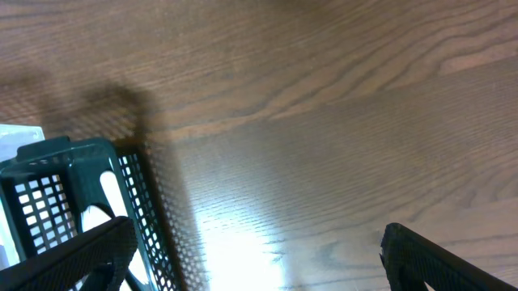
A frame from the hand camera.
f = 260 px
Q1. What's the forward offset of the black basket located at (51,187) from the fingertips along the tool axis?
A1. 7.6 in

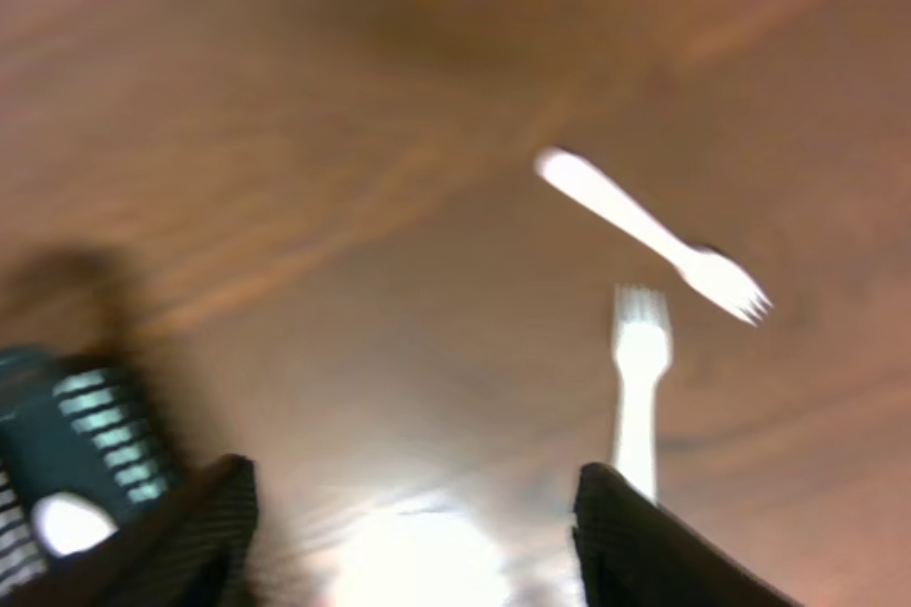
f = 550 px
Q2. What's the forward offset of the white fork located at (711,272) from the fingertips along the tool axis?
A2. 9.7 in

